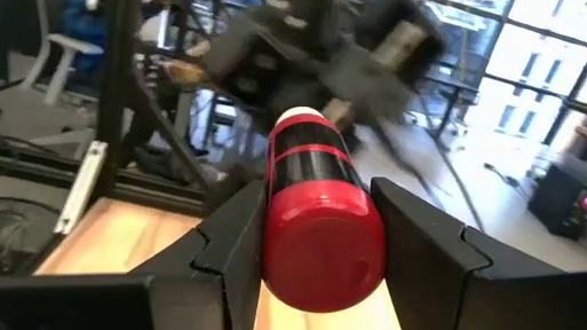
How far left or right should I steer the arm to line up with the red tube? Use inches. Answer in a sentence.
It's 0.1 in left.
